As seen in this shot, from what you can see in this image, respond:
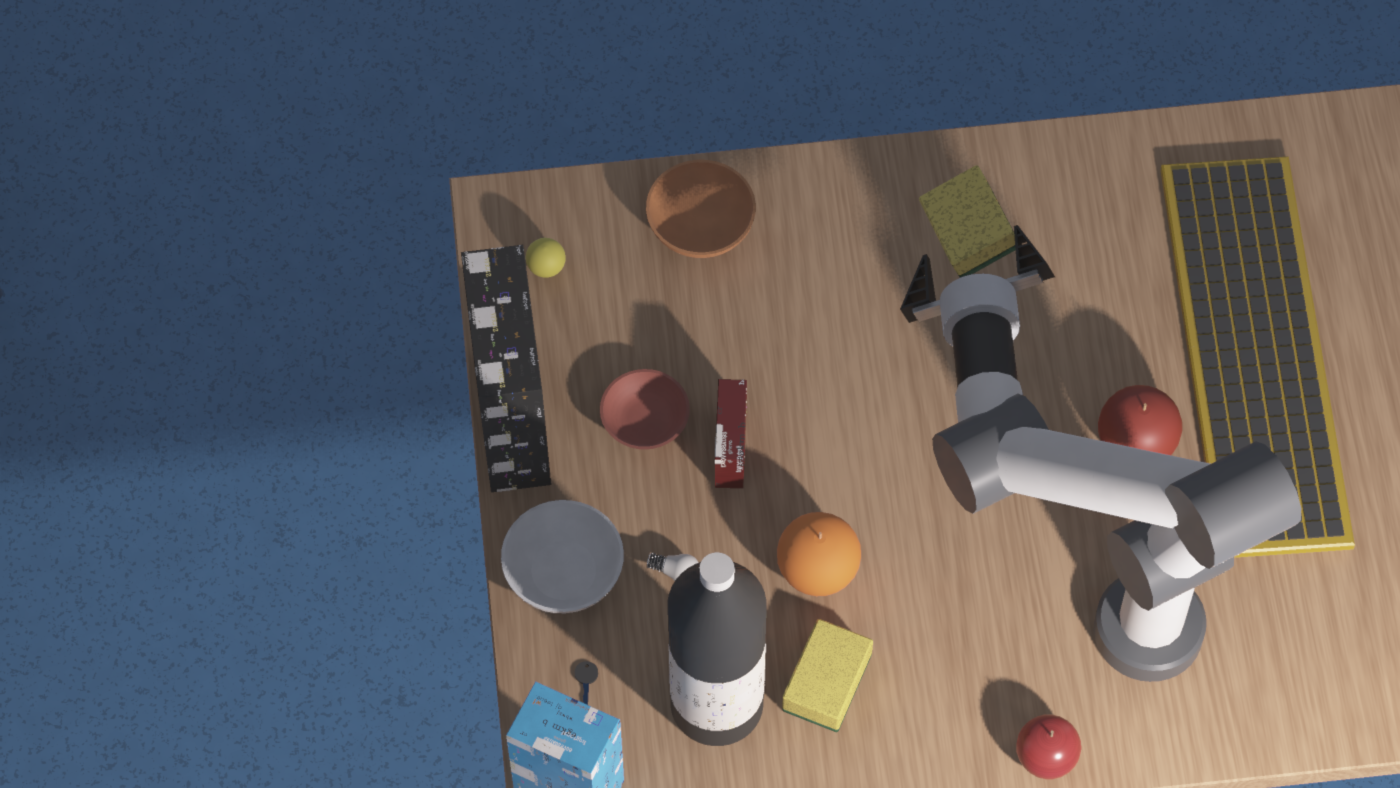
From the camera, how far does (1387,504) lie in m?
3.465

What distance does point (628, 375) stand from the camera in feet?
11.503

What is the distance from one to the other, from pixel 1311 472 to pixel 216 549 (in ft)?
5.021

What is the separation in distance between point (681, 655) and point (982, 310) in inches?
16.74

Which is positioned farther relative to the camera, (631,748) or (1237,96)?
(1237,96)

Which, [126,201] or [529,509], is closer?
[529,509]

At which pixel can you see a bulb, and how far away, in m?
(670, 563), 3.413 m

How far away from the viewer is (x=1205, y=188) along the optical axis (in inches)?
141.96

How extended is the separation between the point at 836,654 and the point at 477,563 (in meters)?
1.125

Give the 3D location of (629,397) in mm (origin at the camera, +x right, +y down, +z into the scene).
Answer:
(-69, 3, 3515)

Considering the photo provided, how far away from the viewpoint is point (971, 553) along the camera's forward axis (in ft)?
11.298

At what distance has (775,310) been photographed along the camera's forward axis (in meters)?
3.564

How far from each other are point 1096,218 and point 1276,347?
0.229 m

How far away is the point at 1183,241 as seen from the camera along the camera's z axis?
357.8 cm

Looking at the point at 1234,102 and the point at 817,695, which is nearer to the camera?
the point at 817,695

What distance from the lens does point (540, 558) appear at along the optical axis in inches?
135.38

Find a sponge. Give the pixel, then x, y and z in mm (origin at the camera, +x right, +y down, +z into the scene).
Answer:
(827, 675), at (119, 264, 3349)

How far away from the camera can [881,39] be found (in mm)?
4750

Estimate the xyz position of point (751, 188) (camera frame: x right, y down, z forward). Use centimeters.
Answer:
(5.2, -20.6, 359.0)
